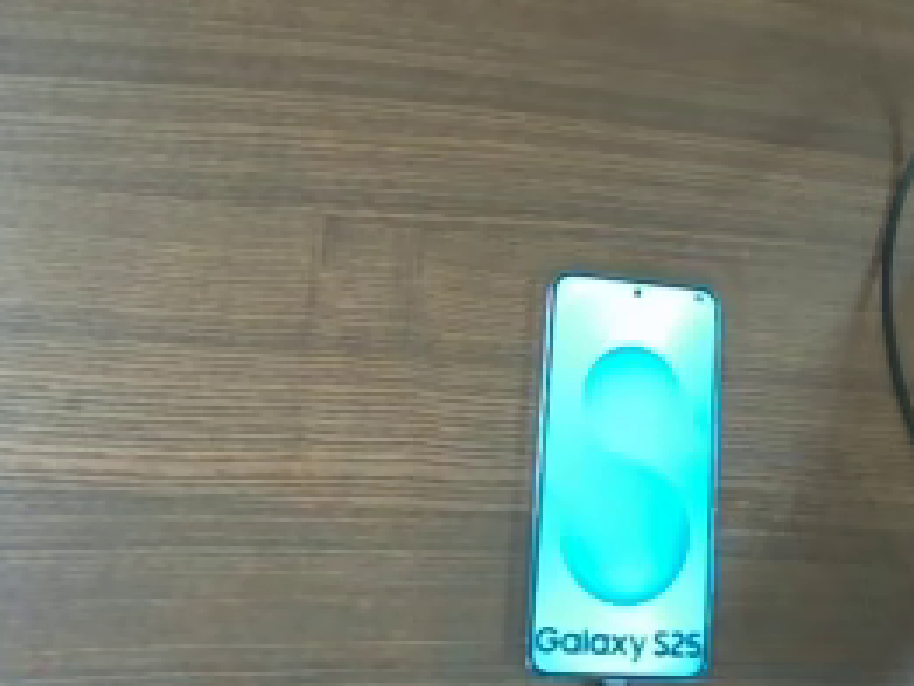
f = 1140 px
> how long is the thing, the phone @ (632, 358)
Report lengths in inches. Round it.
6
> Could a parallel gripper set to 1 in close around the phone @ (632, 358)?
no
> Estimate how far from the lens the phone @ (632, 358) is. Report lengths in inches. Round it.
17
